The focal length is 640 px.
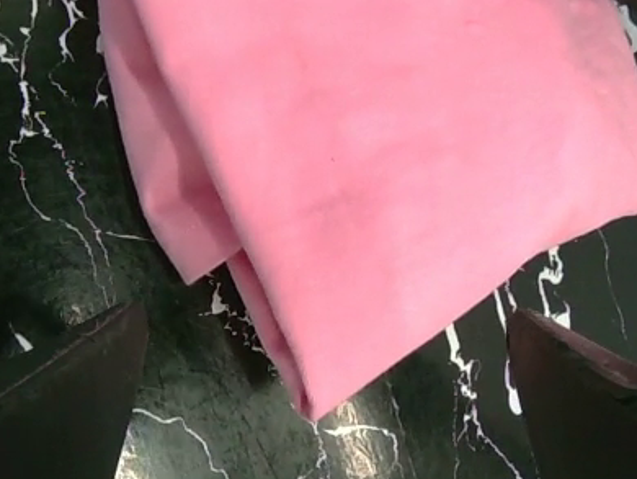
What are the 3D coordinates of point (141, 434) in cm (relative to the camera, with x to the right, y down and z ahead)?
(-6.2, 6.8, 22.3)

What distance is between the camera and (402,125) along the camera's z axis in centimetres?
23.6

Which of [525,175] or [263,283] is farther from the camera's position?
[525,175]

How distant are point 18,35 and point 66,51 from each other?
0.01 meters

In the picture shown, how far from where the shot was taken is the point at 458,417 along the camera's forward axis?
0.980 feet

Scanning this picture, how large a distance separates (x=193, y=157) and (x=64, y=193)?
0.04 m

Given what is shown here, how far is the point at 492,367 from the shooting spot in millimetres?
313

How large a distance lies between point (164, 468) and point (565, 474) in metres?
0.16

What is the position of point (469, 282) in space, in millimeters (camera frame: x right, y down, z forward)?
(57, 16, 239)

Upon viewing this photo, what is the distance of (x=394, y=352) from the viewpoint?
0.23m

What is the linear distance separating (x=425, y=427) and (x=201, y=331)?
4.61 inches

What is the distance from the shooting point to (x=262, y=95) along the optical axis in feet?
0.70

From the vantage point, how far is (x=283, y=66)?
0.22 metres

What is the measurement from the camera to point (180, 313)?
23.4 centimetres

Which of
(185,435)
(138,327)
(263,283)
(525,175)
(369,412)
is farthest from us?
(369,412)

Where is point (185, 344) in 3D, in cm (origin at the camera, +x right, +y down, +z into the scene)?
(-4.9, 3.8, 23.4)

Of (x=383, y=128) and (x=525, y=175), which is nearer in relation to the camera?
(x=383, y=128)

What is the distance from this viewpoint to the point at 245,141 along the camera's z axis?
20.9 cm

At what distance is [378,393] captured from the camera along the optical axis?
0.907ft

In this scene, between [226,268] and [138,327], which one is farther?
[226,268]

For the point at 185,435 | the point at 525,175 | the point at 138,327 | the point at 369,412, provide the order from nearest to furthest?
the point at 138,327, the point at 185,435, the point at 525,175, the point at 369,412

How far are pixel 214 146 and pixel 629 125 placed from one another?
19.7 cm

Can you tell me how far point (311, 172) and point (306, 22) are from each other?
0.06 m
